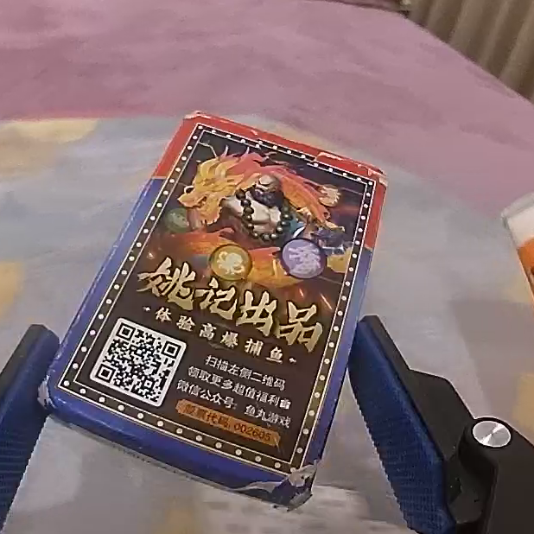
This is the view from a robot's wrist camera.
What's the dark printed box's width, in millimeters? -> 61 mm
